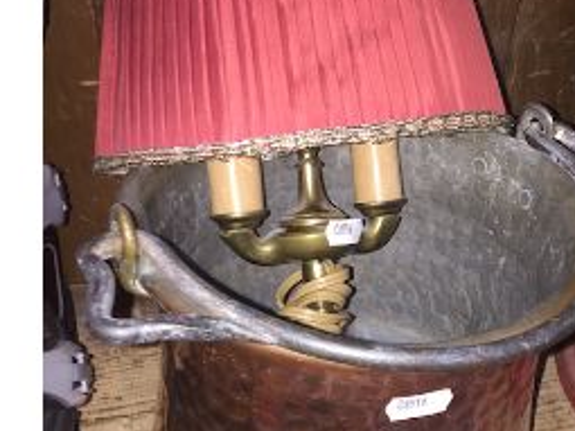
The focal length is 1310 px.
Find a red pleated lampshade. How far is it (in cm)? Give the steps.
Location: (289, 39)
Endpoints: (104, 57), (479, 25)
Span in the image = sqrt((479 - 104)**2 + (57 - 25)**2) = 376 px
Real span ~ 20.4 cm
Distance from the camera = focal length * real span / span in the image = 1310 * 20.4 / 376 = 71.1 cm
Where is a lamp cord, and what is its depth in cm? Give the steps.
Location: (316, 298)
Endpoints: (276, 301), (352, 292)
Span in the image = sqrt((352 - 276)**2 + (301 - 292)**2) = 77 px
Real span ~ 5.0 cm
Distance from the camera = focal length * real span / span in the image = 1310 * 5.0 / 77 = 85.1 cm
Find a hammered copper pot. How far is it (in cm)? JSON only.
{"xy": [337, 400], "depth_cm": 73.0}
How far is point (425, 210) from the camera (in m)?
0.93
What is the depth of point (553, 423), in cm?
99.8
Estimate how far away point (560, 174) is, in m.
0.84
